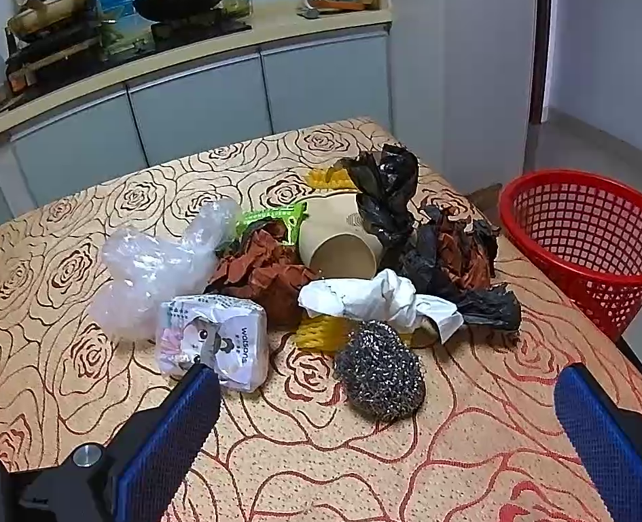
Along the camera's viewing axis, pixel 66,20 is 90.2 cm out.
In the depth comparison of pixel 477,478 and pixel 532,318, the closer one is pixel 477,478.
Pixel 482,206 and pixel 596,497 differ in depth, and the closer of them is pixel 596,497.
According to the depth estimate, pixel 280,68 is 104.3 cm from the camera.
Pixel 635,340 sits 94.8 cm from the camera.
